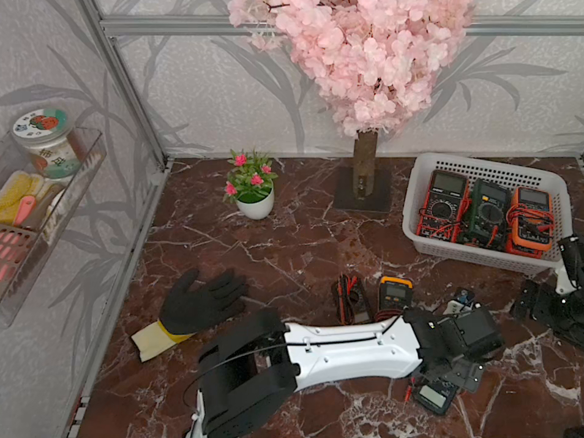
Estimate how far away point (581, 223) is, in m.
1.088
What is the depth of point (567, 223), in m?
0.978
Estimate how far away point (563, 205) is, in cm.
100.9
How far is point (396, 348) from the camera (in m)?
0.542
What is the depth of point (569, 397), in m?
0.840
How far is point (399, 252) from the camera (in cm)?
104.7
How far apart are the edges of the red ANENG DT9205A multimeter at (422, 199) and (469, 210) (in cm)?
10.7
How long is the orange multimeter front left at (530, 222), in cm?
16.9
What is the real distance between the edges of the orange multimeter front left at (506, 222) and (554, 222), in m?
0.101
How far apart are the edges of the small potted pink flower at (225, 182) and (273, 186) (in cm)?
10.5
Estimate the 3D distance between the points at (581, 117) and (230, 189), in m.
0.906
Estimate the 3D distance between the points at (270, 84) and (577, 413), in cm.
94.6
